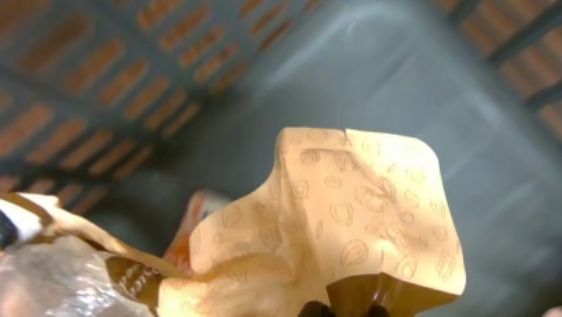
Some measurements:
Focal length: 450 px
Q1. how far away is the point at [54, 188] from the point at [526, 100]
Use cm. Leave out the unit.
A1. 26.3

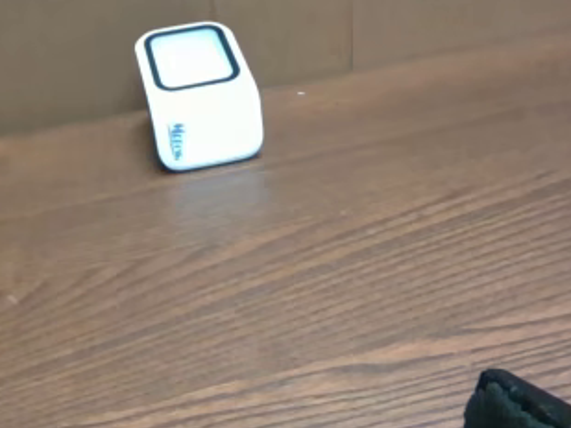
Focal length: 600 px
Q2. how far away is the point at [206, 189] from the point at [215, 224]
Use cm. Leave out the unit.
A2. 4.9

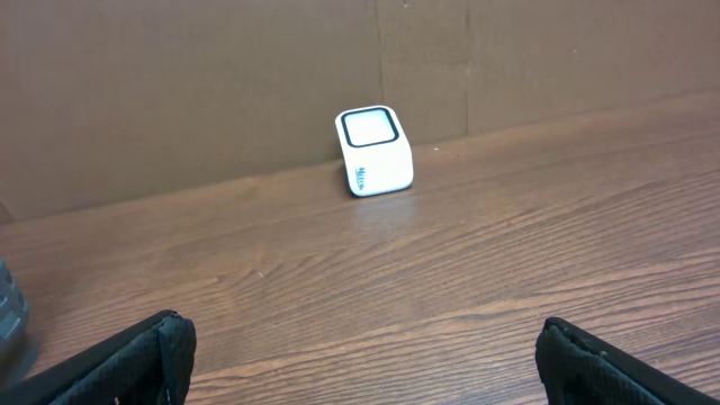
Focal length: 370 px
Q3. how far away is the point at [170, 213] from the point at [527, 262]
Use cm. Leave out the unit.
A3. 48.6

